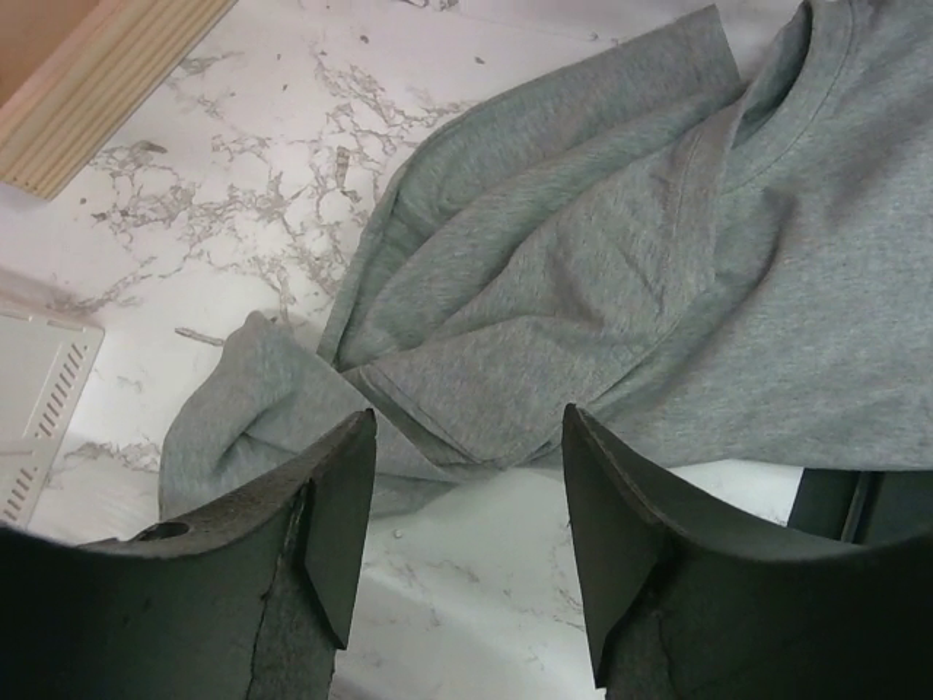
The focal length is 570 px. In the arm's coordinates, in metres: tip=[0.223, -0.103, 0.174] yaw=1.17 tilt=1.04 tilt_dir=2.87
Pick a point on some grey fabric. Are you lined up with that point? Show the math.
Grey fabric: pixel (649, 241)
Where the gripper would land if lowered vertically: (530, 431)
Offset right in the image ≈ 0.060 m
Offset up in the image ≈ 0.092 m
Image right, in the arm's axes = (cos(yaw), sin(yaw)) = (cos(1.17), sin(1.17)) = (0.390, 0.921)
Image up, in the arm's axes = (-sin(yaw), cos(yaw)) = (-0.921, 0.390)
Move = offset right * image right + offset up * image up = 0.060 * (0.390, 0.921) + 0.092 * (-0.921, 0.390) = (-0.061, 0.091) m
Target = tip + move = (0.223, -0.103) + (-0.061, 0.091) = (0.162, -0.012) m
Distance to move = sqrt((-0.061)^2 + 0.091^2) = 0.110 m
Lined up (within 0.02 m)? 0.110 >= 0.02, so no
